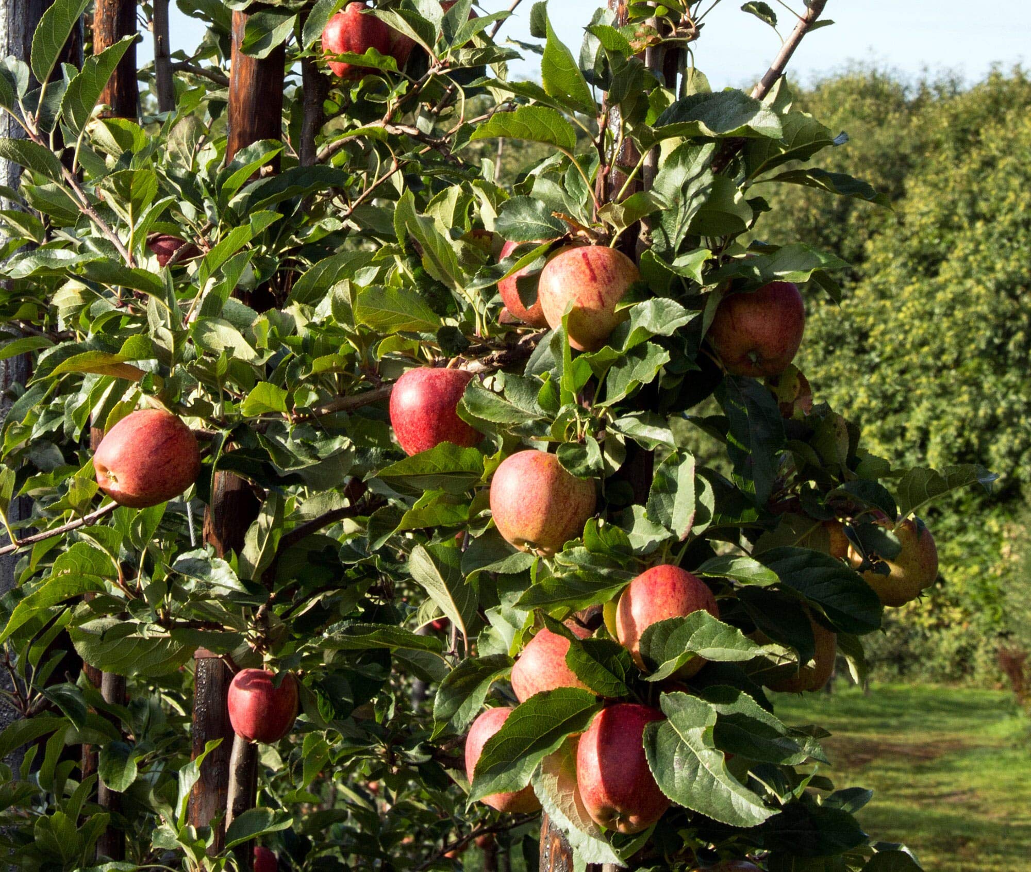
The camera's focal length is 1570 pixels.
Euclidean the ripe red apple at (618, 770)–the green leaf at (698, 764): 59 mm
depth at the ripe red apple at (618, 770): 970 mm
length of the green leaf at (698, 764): 91 mm
